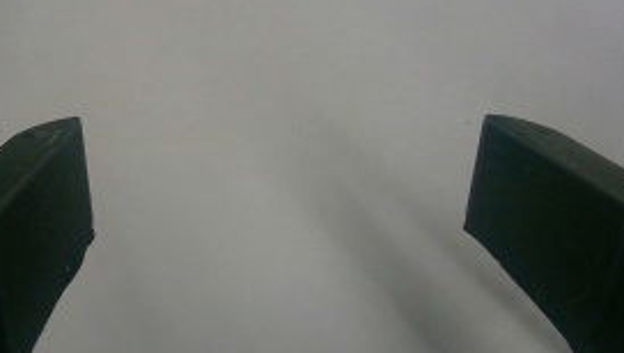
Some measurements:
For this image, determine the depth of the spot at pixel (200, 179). I'd say 17.9cm.
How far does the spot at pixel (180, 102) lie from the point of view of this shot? Approximately 19.4cm.
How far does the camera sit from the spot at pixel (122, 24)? 21.8cm, roughly.
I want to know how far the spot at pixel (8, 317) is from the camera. The camera is 6.6cm from the spot at pixel (8, 317).
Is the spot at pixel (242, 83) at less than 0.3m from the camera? Yes.
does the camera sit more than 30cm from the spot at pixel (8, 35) No.
